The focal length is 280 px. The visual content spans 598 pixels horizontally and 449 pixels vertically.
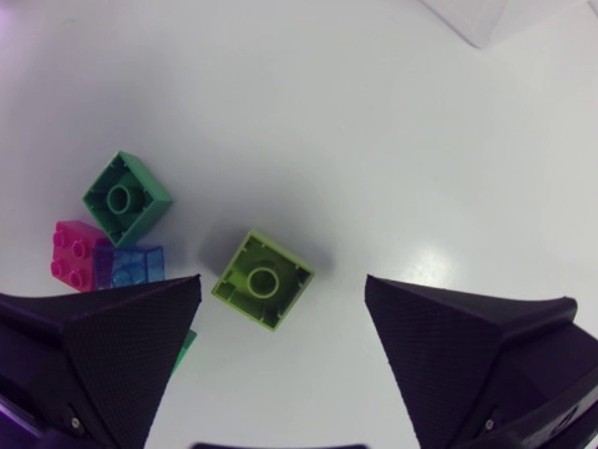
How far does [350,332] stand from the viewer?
139 mm

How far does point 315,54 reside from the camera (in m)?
0.131

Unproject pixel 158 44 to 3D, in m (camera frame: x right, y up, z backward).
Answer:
(-0.080, 0.104, -0.125)

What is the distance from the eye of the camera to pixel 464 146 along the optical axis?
0.138 m

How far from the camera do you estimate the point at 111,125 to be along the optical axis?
12.6 centimetres

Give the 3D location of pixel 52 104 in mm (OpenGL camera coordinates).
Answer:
(-163, 78, -122)

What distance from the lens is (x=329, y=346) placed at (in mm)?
139

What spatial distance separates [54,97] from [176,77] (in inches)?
3.86

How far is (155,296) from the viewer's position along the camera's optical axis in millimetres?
70

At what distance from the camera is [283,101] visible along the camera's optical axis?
0.431 ft

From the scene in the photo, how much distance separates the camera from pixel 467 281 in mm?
142

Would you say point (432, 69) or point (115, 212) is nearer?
point (115, 212)

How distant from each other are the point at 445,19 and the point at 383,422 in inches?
10.46

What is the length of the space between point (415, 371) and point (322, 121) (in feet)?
0.377

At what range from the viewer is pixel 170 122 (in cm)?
12.8

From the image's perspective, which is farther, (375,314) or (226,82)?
(226,82)

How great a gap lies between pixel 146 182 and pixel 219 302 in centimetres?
6.8

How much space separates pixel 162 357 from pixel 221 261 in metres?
0.064

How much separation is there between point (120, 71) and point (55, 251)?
109 mm

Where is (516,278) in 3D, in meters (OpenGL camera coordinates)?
(0.145, -0.038, -0.145)
